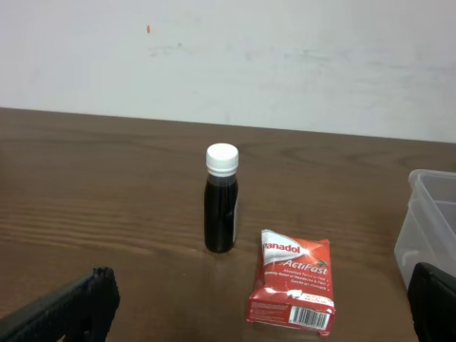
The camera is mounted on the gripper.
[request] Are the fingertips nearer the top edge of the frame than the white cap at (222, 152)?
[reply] No.
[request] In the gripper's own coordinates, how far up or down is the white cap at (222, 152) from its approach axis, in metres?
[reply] Go 0.036 m down.
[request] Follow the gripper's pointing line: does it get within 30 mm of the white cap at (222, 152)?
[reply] No
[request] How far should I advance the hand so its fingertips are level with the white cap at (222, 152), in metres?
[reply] Around 0.189 m forward.
